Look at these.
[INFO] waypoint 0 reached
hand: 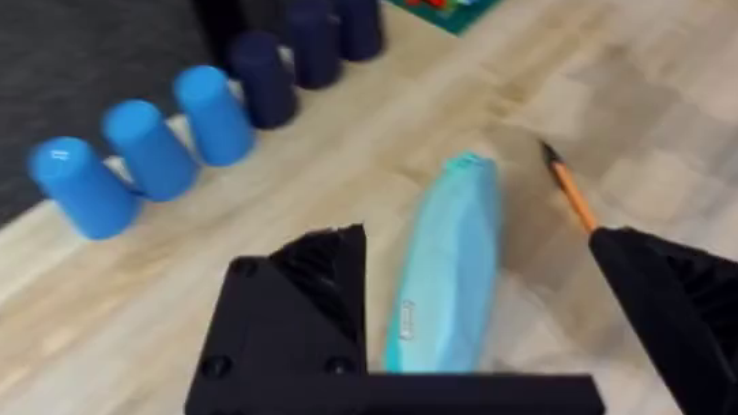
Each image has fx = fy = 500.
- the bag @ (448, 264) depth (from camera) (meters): 0.42
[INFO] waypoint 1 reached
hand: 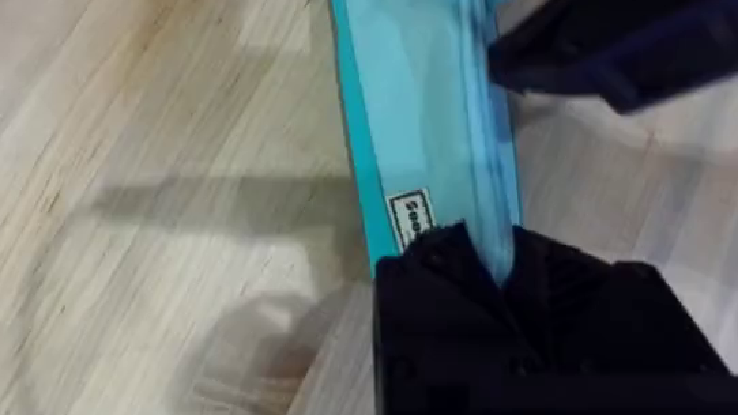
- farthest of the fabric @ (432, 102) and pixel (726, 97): pixel (726, 97)
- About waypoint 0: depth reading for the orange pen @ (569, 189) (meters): 0.55
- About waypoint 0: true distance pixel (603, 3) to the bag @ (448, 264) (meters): 0.55
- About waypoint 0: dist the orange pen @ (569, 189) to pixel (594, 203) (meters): 0.03
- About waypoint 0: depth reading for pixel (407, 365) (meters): 0.42
